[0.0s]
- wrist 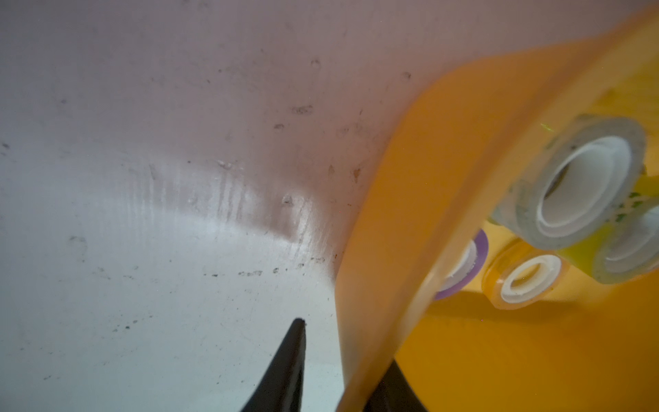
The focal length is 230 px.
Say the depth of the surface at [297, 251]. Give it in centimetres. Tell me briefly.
Its depth is about 12.1 centimeters.
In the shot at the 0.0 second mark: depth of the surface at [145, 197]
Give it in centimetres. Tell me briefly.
The camera is 9.5 centimeters from the surface at [145, 197].
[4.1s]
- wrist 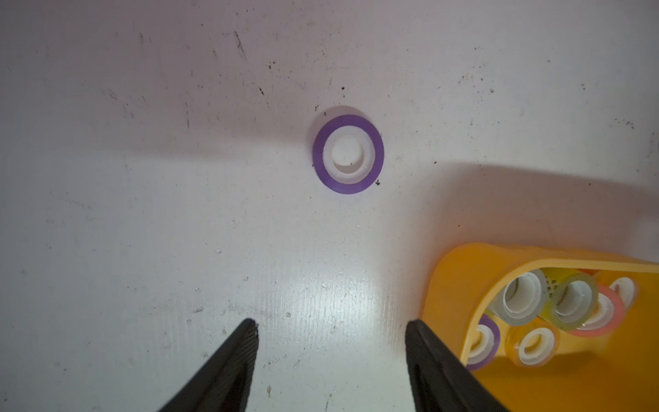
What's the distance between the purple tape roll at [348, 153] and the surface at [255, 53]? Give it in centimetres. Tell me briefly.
Approximately 9.1 centimeters.
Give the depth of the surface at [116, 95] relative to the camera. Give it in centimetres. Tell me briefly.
14.8 centimeters or so.
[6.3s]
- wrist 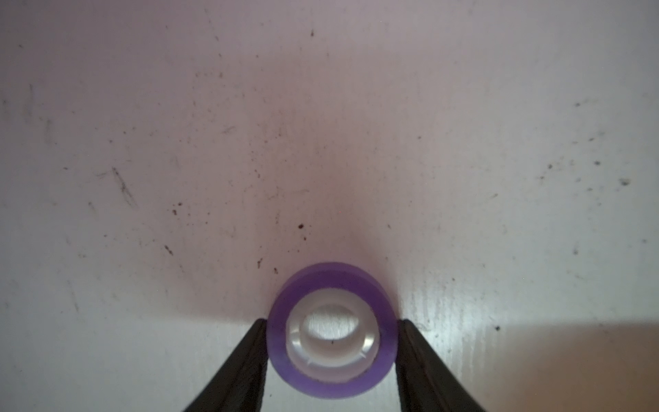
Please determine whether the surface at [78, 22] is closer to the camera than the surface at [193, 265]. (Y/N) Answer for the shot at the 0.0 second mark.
Y
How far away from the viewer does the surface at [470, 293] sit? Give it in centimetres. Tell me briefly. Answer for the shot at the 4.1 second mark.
It's 15.4 centimeters away.
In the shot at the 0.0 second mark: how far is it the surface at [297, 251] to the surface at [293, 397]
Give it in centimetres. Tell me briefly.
They're about 5.9 centimeters apart.
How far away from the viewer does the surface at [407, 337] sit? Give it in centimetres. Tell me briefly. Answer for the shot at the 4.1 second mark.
The depth is 9.4 centimeters.
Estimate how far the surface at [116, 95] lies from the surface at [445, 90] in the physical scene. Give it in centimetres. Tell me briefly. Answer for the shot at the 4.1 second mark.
23.1 centimeters or so.
